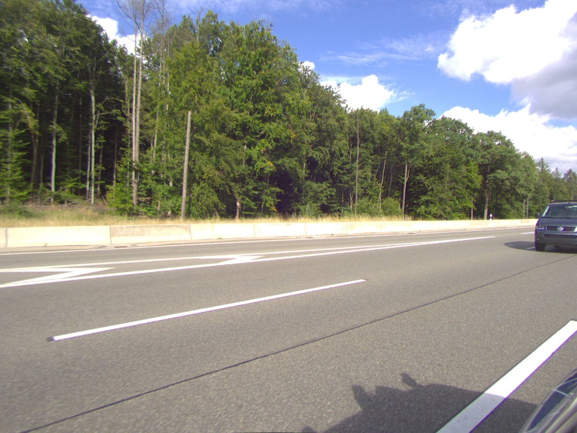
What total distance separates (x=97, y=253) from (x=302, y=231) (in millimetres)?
11430

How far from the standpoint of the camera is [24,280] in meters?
7.14

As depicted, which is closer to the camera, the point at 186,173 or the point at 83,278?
the point at 83,278

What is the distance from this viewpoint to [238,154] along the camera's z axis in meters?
40.6

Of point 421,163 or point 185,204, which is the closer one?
point 185,204

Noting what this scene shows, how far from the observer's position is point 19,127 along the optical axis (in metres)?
48.2

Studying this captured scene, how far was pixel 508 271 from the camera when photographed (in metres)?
9.38

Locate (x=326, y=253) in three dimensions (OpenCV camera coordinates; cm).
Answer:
(132, 125, 1263)

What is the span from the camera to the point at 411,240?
1924 cm

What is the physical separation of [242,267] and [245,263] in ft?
2.53

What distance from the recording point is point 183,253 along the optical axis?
470 inches

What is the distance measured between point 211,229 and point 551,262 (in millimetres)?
13412

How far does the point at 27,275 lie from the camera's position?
7672 millimetres

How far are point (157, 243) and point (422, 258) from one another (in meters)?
10.7

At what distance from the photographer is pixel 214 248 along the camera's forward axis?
541 inches

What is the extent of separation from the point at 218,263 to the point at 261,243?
6520 millimetres

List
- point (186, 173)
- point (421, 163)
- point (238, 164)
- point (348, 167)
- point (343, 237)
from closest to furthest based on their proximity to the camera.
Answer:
point (343, 237)
point (186, 173)
point (238, 164)
point (348, 167)
point (421, 163)

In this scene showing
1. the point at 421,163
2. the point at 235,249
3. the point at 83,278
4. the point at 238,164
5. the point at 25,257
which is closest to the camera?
the point at 83,278

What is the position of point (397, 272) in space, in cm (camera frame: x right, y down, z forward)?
(265, 132, 884)

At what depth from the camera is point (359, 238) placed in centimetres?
1984

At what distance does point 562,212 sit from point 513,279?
1064cm

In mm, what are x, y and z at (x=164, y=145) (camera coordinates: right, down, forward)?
(-13930, -7639, 39601)

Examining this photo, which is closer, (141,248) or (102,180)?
(141,248)
